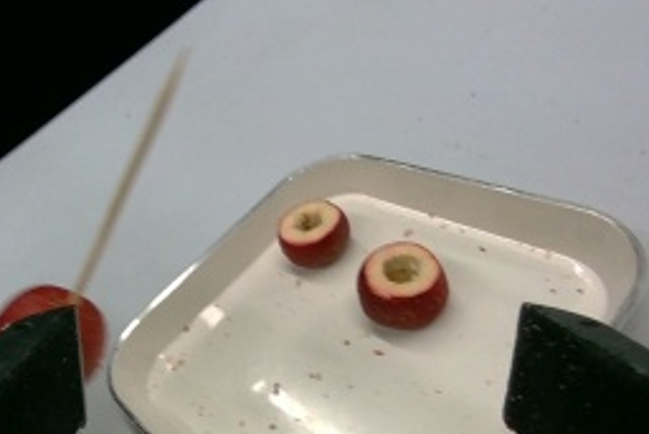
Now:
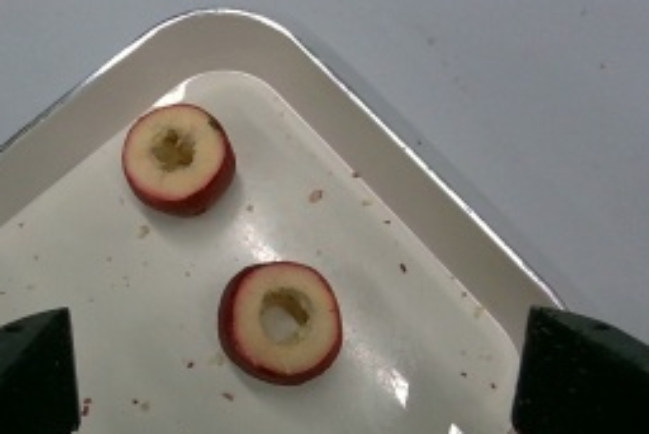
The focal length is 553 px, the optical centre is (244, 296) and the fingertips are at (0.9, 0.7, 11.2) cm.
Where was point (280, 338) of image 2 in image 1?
[401, 279]
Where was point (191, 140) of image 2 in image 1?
[318, 215]
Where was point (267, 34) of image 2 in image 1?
[355, 163]
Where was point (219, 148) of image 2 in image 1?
[335, 212]
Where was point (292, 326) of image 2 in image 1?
[408, 275]
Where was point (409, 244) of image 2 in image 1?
[482, 238]
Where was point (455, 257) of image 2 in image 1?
[517, 231]
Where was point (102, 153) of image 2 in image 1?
[263, 256]
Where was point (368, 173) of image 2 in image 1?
[438, 210]
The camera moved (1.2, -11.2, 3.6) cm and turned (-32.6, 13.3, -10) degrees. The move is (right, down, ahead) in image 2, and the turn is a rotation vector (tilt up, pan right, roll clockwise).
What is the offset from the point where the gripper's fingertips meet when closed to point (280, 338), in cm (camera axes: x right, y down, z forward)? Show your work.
Same point in image 1: (401, 279)
Lens distortion: small
With the camera's turn undone = (401, 279) rotated by (32.6, -13.3, 10) degrees = (314, -50)
Parallax in y = -50 - 338 = -388 px
Pixels from centre = -50 - 296 = -346 px
Depth = (focal length × move down - pixels from centre × move ahead) / parallax = (553 × (-11.2) - (-346) × 3.6) / (-388) = (-6193.6 - (-1245.6)) / (-388) = -4948 / (-388) = 12.8 cm
Right of the camera = (x - centre x) × depth / focal length = (280 - 244) × 12.8 / 553 = 0.8 cm
Down from the camera = (y - centre y) × depth / focal length = (338 - 296) × 12.8 / 553 = 1.0 cm
From the fingertips = (right, down, depth) - fingertips = (0.8, 1.0, 12.8) - (0.9, 0.7, 11.2) = (-0.1, 0.3, 1.6) cm
Would the fingertips close on that exact spot? maybe
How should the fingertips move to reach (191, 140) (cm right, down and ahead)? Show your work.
Same point in image 1: (318, 215)
Lens distortion: small
With the camera's turn undone = (318, 215) rotated by (32.6, -13.3, 10) degrees = (239, -172)
Parallax in y = -172 - 140 = -312 px
Pixels from centre = -172 - 296 = -468 px
Depth = (focal length × move down - pixels from centre × move ahead) / parallax = (553 × (-11.2) - (-468) × 3.6) / (-312) = (-6193.6 - (-1684.8)) / (-312) = -4508.8 / (-312) = 14.5 cm
Right of the camera = (x - centre x) × depth / focal length = (191 - 244) × 14.5 / 553 = -1.4 cm
Down from the camera = (y - centre y) × depth / focal length = (140 - 296) × 14.5 / 553 = -4.1 cm
From the fingertips = (right, down, depth) - fingertips = (-1.4, -4.1, 14.5) - (0.9, 0.7, 11.2) = (-2.3, -4.8, 3.3) cm
Would the fingertips close on that exact spot? no
